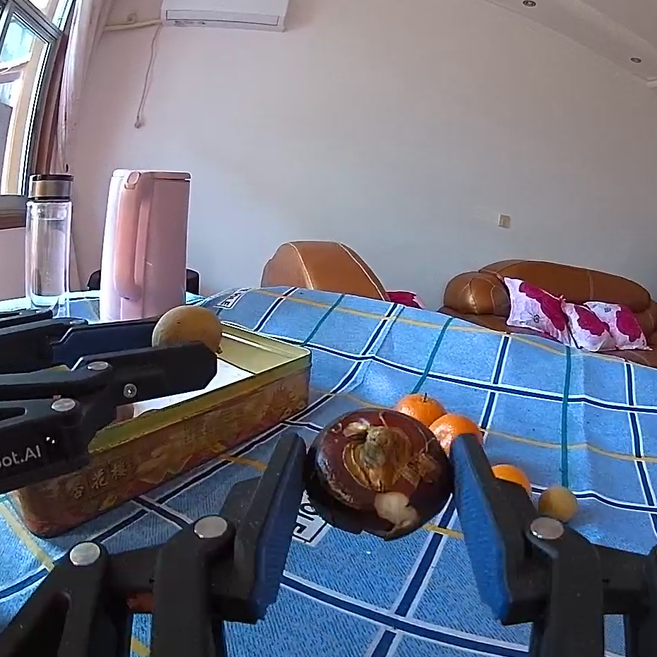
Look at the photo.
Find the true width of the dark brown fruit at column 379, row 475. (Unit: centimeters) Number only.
3.7

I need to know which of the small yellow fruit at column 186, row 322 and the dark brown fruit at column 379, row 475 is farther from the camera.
small yellow fruit

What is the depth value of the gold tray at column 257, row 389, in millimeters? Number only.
322

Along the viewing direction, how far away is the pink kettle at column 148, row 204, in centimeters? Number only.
48.9

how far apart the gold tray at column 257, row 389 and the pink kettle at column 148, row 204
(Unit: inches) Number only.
13.2

